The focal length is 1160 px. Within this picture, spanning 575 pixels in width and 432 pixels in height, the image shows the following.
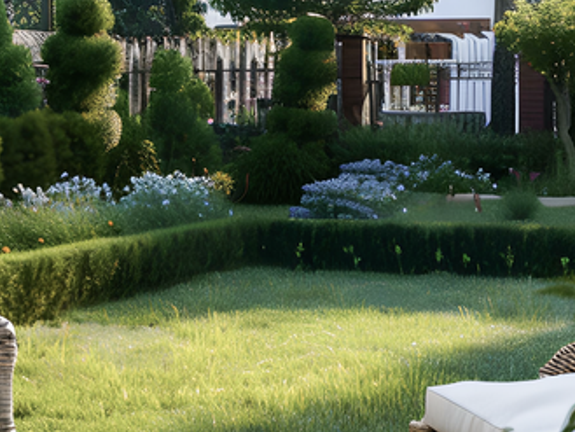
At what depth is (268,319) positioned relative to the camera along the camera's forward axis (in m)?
7.56

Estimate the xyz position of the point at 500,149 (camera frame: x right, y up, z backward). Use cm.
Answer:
(262, 83, -1474)

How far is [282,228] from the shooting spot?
10.2m

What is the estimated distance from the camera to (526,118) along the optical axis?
58.1 feet

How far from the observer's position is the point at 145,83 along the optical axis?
1547 cm

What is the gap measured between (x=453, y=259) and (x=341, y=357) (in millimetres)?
3802

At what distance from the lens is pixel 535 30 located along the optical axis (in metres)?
13.8

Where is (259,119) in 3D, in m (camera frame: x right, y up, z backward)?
(-0.40, 1.35, -16.39)

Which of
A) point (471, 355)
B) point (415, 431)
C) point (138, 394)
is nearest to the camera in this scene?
point (415, 431)

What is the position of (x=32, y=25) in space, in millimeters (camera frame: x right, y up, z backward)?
(-4114, 3074, -18446)

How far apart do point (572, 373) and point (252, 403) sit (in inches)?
83.7

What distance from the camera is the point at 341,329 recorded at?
23.6ft

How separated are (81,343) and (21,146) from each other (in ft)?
13.7

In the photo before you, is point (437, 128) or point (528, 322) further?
point (437, 128)

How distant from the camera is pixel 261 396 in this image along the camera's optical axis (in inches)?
212

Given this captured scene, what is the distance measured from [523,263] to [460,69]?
1091 centimetres

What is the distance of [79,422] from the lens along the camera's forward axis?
491cm

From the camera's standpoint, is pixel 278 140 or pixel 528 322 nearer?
pixel 528 322

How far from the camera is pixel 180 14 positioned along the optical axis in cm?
2586

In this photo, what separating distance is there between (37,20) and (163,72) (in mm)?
5763

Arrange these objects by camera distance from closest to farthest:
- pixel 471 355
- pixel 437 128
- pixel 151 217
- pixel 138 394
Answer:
pixel 138 394 < pixel 471 355 < pixel 151 217 < pixel 437 128

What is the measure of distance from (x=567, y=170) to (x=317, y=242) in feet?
16.7
